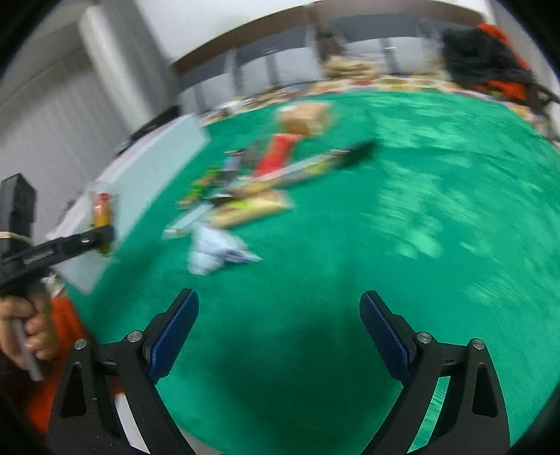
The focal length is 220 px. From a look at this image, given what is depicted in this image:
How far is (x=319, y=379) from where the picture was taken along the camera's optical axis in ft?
0.37

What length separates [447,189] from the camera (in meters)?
0.17

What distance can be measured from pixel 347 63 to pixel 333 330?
49.06 inches

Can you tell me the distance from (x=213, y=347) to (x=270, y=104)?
1.00 m

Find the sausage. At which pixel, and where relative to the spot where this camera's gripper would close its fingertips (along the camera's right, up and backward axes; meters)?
(102, 210), offset (-0.183, 0.059, -0.039)

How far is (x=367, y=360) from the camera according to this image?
0.367 ft

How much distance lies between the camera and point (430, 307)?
117 mm

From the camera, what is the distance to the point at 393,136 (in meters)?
0.27

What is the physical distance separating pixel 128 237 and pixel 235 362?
322 millimetres

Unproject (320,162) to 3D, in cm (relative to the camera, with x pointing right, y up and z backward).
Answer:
(5.0, 8.2, -24.4)

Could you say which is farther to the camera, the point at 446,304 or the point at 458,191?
the point at 458,191

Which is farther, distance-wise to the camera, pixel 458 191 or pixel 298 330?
pixel 458 191

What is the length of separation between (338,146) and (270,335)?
266 mm

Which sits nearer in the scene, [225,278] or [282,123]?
[225,278]

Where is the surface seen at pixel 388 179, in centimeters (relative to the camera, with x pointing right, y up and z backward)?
(12.3, 5.9, -21.3)

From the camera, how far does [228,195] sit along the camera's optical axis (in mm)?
229

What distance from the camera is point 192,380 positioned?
134mm

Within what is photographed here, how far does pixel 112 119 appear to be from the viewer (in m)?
2.17
